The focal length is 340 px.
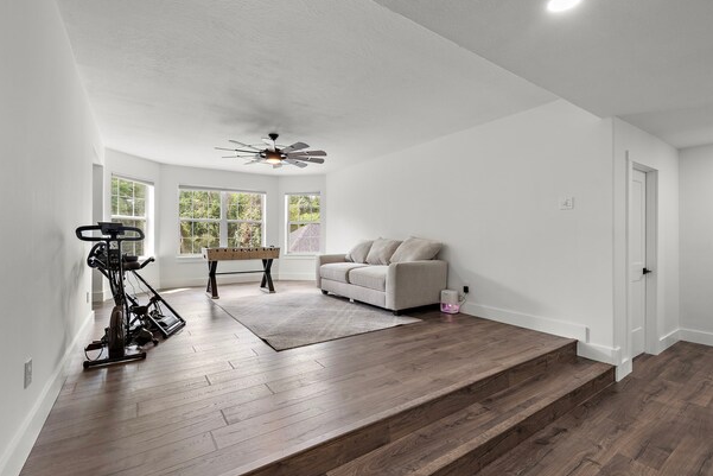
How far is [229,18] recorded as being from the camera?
6.85ft

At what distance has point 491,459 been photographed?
188 cm

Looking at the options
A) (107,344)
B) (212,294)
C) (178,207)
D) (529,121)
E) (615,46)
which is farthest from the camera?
(178,207)

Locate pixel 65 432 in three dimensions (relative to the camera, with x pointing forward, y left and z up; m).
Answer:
(1.73, 1.44, -0.97)

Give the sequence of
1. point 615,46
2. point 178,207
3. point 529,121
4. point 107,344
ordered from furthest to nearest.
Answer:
point 178,207 → point 529,121 → point 107,344 → point 615,46

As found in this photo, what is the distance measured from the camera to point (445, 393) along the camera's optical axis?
2102 mm

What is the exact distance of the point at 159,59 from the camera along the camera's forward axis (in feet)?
8.52

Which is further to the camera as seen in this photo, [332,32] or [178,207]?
[178,207]

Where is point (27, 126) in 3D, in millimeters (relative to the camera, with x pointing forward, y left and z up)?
(1648, 1558, 530)

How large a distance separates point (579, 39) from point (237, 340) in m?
3.35

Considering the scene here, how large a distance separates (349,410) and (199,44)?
2581 mm

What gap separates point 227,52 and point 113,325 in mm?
2215

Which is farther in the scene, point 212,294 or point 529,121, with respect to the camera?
point 212,294

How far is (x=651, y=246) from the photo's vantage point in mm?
3473

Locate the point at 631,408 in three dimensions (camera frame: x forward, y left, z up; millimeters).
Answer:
(2443, -2007, -1244)

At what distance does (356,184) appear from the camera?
6319mm

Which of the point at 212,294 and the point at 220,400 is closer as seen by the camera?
the point at 220,400

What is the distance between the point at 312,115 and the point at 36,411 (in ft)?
10.6

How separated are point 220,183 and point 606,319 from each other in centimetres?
663

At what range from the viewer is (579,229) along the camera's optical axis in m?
3.08

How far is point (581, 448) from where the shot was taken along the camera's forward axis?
78.7 inches

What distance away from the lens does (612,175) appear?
2.83 meters

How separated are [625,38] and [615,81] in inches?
22.3
